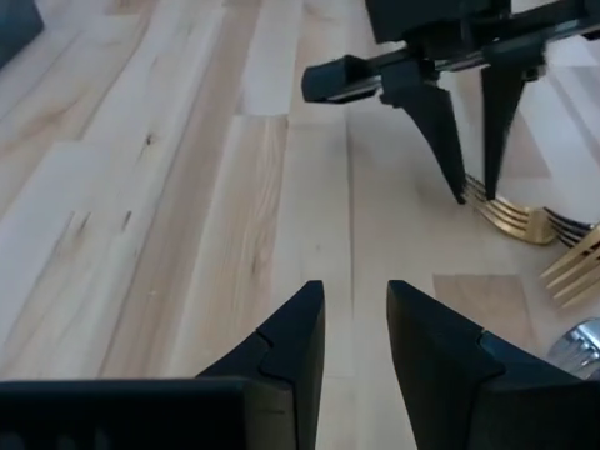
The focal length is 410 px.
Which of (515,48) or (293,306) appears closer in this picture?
(293,306)

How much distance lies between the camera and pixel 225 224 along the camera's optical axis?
24.6cm

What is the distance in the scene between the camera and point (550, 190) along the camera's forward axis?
24.5 cm

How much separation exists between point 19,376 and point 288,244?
0.144 meters

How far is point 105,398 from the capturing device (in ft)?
0.117

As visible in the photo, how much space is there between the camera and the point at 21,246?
245mm

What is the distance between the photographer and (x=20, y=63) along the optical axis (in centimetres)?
38.6

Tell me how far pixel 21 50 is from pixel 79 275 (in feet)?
0.983

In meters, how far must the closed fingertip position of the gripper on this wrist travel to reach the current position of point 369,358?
0.091

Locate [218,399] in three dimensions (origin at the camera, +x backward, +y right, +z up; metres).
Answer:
(-0.035, -0.007, -0.015)

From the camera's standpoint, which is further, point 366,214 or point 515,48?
point 366,214

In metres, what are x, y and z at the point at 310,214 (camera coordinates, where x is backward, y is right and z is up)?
(-0.246, 0.007, 0.006)

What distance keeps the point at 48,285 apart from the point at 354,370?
0.562 ft

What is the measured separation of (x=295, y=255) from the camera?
0.227 metres

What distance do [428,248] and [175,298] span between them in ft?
0.458

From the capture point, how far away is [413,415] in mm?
84

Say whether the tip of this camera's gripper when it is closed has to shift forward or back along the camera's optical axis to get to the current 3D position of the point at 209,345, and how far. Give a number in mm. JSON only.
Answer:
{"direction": "forward", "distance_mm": 89}

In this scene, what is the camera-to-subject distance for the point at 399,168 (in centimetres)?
26.6

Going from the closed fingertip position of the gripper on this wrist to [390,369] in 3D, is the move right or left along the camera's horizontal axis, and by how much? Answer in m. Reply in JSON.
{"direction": "right", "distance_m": 0.026}

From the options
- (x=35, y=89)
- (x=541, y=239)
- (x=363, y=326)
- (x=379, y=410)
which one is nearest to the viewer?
(x=379, y=410)

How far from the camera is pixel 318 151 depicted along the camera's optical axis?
0.923ft

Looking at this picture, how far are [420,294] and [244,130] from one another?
0.236m

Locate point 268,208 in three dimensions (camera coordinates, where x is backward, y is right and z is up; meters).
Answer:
(-0.252, -0.019, 0.010)

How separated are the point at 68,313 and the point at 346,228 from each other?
0.156 m

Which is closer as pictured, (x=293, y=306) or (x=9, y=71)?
(x=293, y=306)

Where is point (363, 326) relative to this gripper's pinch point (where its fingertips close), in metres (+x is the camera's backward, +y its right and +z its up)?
(-0.089, 0.016, -0.030)

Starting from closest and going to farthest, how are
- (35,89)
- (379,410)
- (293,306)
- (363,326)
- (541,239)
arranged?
1. (293,306)
2. (379,410)
3. (363,326)
4. (541,239)
5. (35,89)
